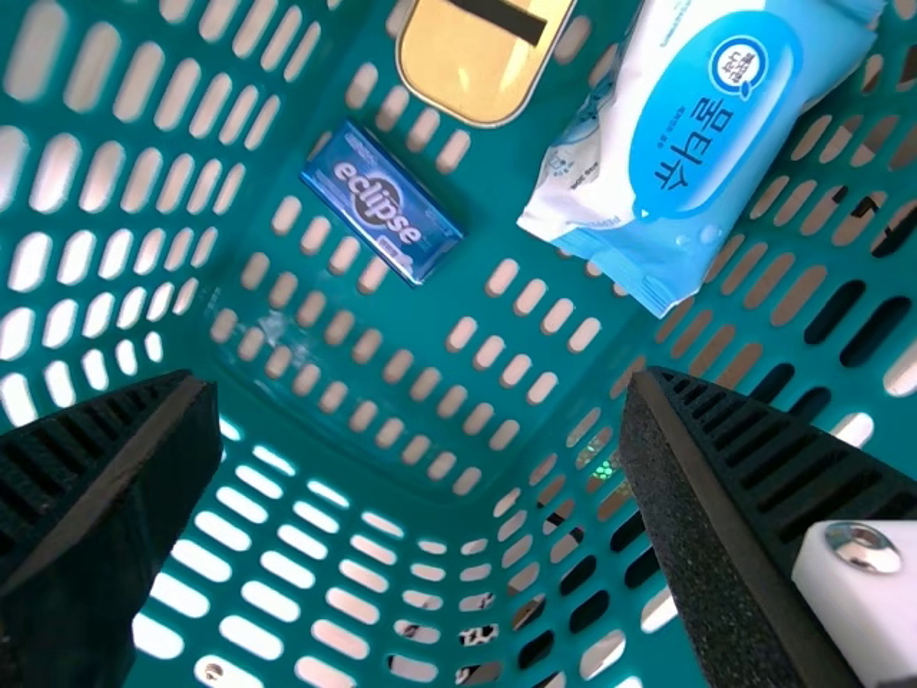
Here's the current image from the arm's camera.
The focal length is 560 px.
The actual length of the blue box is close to 7.5 cm.
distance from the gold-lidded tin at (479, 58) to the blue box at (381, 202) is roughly 7.9 cm
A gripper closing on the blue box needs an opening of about 3.8 cm.
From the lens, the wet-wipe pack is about 21.6 cm away.
